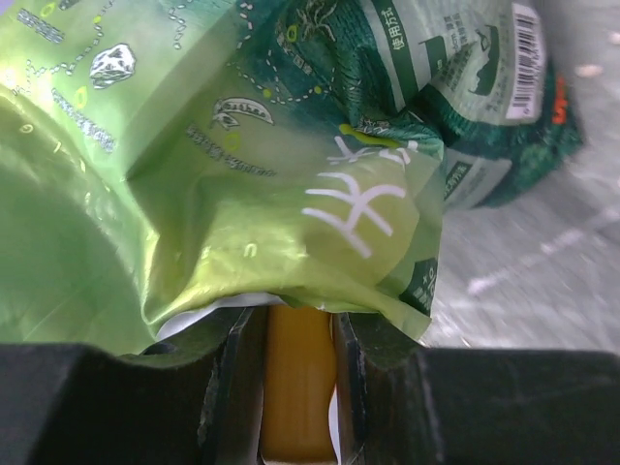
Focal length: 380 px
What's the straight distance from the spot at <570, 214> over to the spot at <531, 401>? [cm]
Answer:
18.0
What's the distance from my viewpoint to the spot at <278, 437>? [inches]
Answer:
3.8
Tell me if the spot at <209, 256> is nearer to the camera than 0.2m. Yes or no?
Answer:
Yes
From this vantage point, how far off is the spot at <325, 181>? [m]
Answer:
0.112
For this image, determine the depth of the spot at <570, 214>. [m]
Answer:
0.178
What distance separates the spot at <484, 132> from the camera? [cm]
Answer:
13.7
